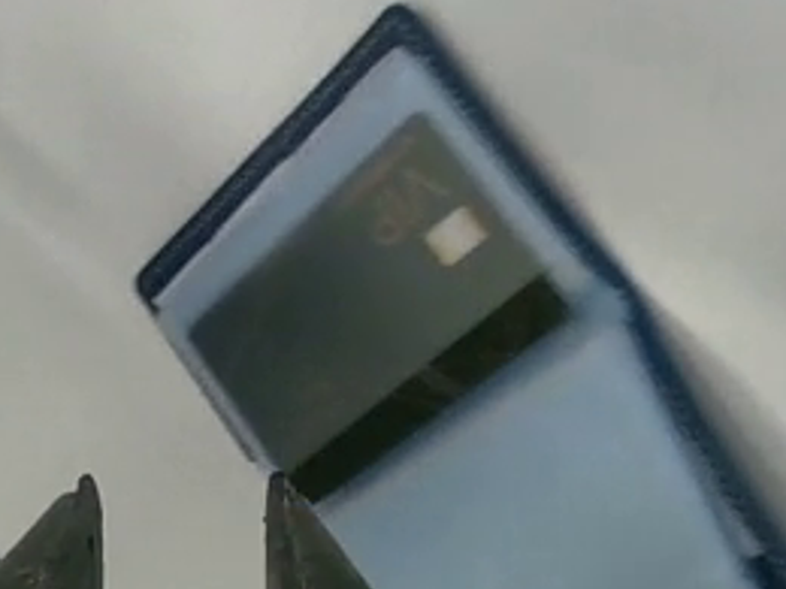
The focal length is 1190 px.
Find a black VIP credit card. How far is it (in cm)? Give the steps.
Pixel: (400, 294)
Edge pixels: (301, 225), (443, 409)
Span in the image = sqrt((443 - 301)^2 + (409 - 225)^2) = 232 px
Actual span: about 5.5 cm
Distance = focal length * actual span / span in the image = 1190 * 5.5 / 232 = 28.2 cm
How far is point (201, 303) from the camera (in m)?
0.30
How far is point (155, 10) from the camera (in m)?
0.30
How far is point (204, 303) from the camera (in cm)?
30.3
